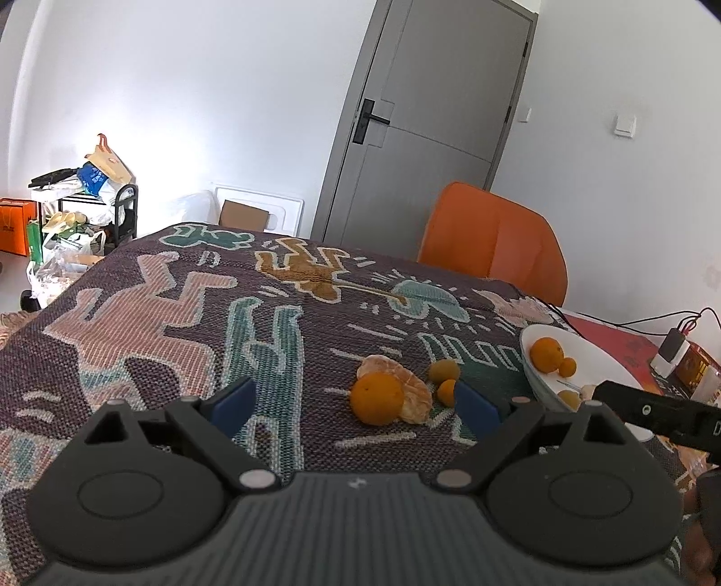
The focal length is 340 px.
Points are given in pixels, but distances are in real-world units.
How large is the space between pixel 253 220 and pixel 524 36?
188.1 centimetres

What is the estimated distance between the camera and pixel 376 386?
224mm

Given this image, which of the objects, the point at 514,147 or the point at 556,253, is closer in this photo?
the point at 556,253

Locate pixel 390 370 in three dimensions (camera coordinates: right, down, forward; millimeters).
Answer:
(27, 55, 265)

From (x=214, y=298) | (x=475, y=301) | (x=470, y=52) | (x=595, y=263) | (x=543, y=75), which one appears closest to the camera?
(x=214, y=298)

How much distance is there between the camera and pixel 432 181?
1.68 meters

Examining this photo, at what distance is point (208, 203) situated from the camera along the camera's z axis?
1445 mm

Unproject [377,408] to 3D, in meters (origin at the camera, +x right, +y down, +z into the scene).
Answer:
(0.014, 0.072, 0.218)

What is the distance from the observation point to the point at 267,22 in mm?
1177

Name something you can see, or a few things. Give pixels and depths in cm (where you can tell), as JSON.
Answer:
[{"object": "patterned cloth", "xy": [180, 315], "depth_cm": 27.1}, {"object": "grey door", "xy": [428, 135], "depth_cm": 155.9}, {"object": "charger", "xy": [671, 352]}]

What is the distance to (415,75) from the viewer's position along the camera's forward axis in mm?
1396

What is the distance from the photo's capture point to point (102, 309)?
0.784 feet

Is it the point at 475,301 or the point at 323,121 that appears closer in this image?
the point at 475,301

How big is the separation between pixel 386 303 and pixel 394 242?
1.46 metres

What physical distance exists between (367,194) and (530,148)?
87.9cm

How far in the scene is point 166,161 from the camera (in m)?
1.44

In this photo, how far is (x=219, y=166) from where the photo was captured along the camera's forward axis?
1509 mm

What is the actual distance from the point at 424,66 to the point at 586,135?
866 millimetres
